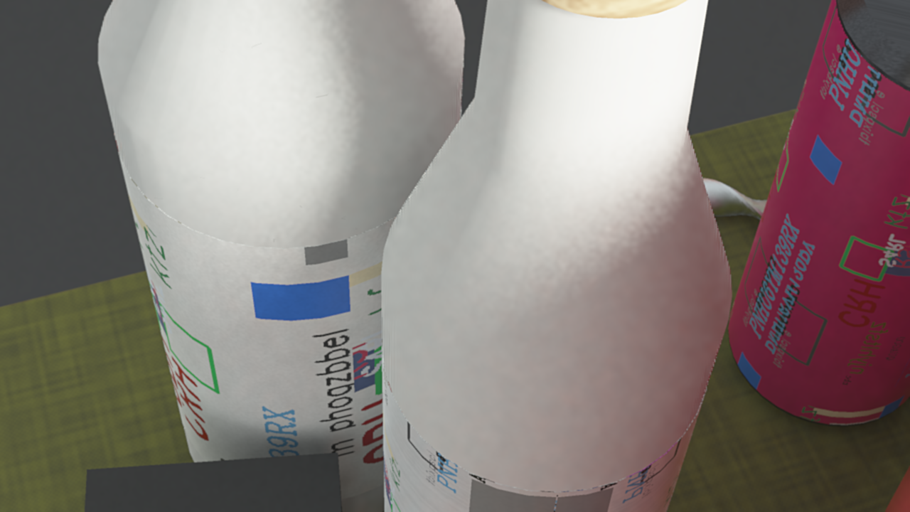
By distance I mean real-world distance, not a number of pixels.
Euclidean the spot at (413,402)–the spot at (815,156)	12 centimeters
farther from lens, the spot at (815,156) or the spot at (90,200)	the spot at (90,200)
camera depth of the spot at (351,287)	30 centimeters
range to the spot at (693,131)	154 centimeters
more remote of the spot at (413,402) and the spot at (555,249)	the spot at (413,402)
